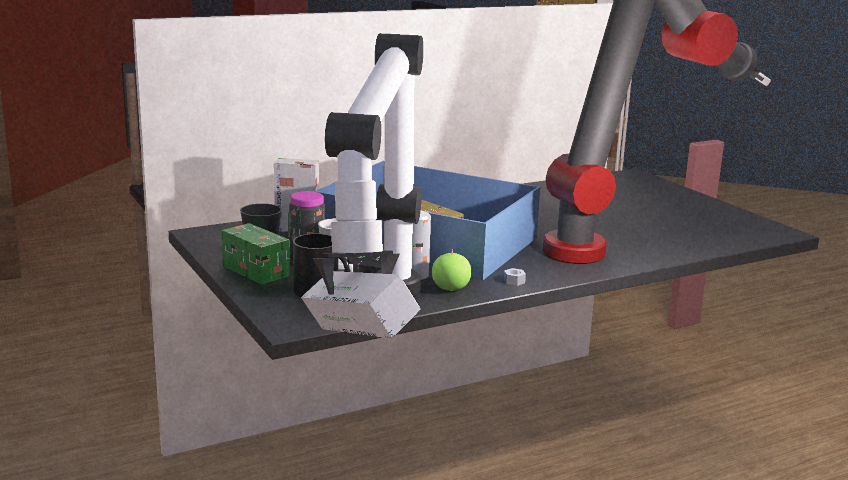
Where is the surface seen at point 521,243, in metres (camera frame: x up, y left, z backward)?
(-0.008, -0.212, -2.170)

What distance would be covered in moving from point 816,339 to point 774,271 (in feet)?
2.08

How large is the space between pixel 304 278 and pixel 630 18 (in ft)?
2.71

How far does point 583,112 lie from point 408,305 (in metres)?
0.76

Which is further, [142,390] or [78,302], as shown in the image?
[78,302]

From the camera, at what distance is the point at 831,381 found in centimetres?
307.5

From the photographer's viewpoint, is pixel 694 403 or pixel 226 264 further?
pixel 694 403

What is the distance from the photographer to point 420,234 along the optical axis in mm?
1949

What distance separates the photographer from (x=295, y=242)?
6.227ft

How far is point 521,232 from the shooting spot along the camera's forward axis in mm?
2157

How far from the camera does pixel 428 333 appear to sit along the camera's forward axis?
285.4 centimetres

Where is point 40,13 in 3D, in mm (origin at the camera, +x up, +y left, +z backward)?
(1003, 1699, -4423)

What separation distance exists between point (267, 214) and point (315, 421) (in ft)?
2.72

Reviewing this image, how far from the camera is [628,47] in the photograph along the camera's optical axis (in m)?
2.01

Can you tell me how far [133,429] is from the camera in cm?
268.2

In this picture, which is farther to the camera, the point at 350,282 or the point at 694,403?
the point at 694,403

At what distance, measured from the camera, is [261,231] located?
2002mm
